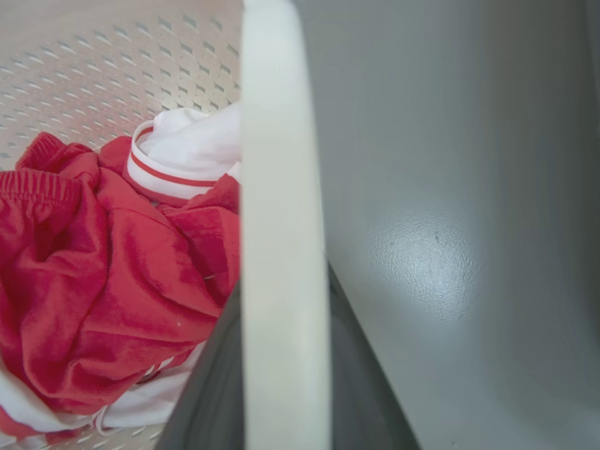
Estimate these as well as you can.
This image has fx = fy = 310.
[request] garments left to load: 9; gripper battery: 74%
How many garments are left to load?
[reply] 9 garments
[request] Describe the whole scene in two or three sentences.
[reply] A pale perforated basket on the left holds a crumpled pile of red and white clothes. A blurry whitish vertical bar stands close to the camera in the middle, with dark parts behind its lower end. The right side shows a plain grey surface with a soft patch of reflected light.
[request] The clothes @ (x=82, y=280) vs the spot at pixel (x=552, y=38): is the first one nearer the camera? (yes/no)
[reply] Yes
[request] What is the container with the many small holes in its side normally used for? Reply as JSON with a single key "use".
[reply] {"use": "holding or carrying laundry"}
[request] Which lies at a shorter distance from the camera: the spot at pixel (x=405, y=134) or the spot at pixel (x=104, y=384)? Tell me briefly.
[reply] Looks like the spot at pixel (x=104, y=384).
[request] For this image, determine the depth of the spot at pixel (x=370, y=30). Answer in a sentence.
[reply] It's roughly 18.4 cm from the lens.
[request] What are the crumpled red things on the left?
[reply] Red clothes
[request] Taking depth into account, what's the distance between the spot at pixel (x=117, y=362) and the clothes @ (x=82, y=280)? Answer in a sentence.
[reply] I'd say 4.2 cm.
